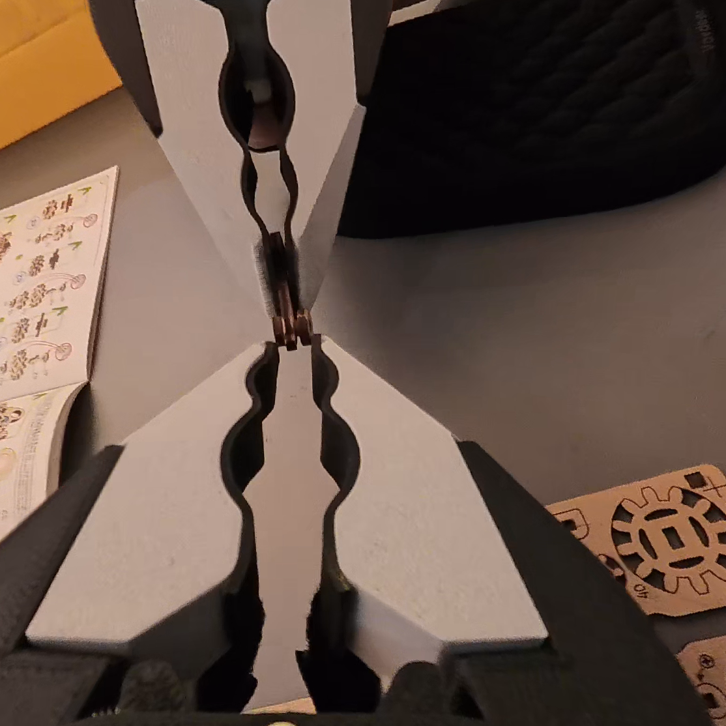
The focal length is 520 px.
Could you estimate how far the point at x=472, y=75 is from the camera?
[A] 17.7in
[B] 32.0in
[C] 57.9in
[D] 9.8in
D

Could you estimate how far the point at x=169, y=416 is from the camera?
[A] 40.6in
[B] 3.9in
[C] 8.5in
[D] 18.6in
B

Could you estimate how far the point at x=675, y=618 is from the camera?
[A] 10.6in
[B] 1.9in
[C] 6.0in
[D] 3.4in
C

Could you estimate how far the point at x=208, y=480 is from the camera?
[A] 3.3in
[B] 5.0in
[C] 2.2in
A

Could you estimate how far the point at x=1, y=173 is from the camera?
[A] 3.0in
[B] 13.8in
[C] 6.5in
B

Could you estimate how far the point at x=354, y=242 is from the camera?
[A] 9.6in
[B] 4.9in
A

